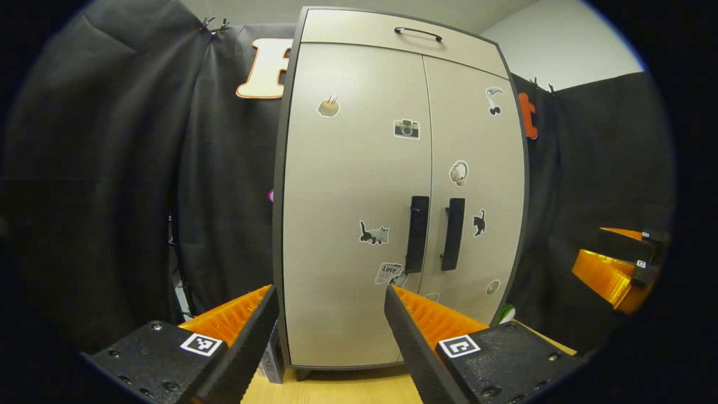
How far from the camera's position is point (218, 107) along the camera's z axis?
60.9 centimetres

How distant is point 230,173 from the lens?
65.6cm

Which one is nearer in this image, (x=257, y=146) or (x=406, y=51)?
(x=406, y=51)

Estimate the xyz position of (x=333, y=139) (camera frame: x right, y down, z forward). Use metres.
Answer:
(-0.039, -0.114, 0.351)

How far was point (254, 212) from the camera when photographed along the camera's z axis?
2.285 feet

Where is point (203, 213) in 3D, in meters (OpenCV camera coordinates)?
(-0.511, 0.051, 0.632)

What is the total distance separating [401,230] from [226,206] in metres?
0.58

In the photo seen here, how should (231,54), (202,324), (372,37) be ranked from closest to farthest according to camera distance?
1. (202,324)
2. (372,37)
3. (231,54)

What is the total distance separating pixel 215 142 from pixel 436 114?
0.67m

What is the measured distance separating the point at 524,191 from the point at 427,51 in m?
0.40

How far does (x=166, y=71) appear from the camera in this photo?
0.38 metres

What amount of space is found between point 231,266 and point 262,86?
2.364ft

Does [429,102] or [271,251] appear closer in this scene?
[429,102]

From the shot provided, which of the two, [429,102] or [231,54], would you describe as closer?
[429,102]

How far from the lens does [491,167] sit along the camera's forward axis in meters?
0.39

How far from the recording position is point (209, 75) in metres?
0.58

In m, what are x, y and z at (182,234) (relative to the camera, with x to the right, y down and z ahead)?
(-0.578, 0.136, 0.585)

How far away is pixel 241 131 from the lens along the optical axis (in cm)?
64.4

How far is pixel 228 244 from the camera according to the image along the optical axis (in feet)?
2.23

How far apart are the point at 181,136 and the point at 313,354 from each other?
78.4 cm

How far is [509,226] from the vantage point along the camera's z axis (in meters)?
0.41

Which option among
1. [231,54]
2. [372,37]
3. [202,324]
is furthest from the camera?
[231,54]

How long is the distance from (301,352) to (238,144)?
2.291 ft
